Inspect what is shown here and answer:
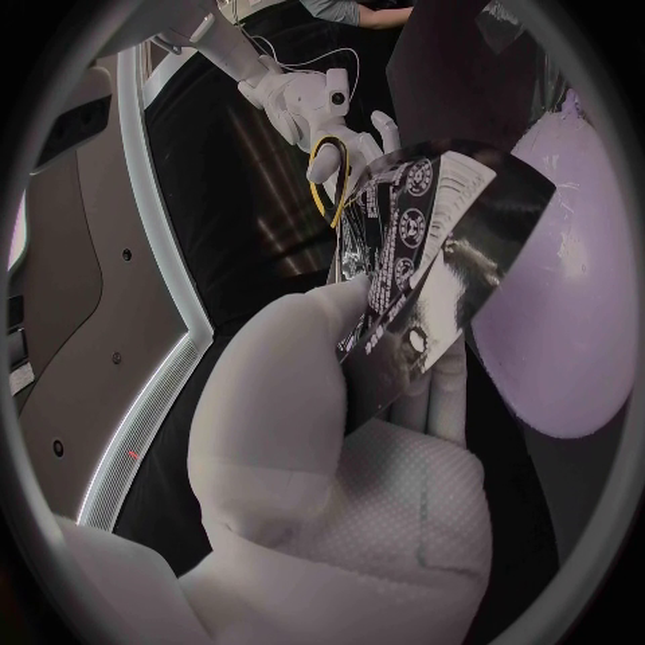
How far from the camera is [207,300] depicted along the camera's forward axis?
1377 mm

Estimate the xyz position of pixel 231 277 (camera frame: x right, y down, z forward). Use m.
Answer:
(-0.718, -0.280, 1.305)

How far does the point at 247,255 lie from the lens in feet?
4.065

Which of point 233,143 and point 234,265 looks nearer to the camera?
point 233,143

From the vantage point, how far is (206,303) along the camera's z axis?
1388 millimetres

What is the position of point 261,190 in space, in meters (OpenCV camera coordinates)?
(-0.410, -0.692, 1.042)

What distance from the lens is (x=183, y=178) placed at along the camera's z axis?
944 mm

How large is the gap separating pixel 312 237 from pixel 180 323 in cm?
113.7

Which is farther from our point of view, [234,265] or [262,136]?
[234,265]

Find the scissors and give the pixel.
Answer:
(329, 182)

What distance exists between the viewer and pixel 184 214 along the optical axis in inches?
41.55

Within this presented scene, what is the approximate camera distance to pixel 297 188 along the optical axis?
103.5cm

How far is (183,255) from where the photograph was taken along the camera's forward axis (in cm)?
116.9

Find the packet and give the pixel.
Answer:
[409,257]

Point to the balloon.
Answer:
[565, 297]

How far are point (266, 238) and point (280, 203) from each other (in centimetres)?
21.7

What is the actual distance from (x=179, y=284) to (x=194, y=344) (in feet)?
1.334

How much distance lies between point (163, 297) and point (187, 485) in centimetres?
103.7

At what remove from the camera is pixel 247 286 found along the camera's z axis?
134.8cm
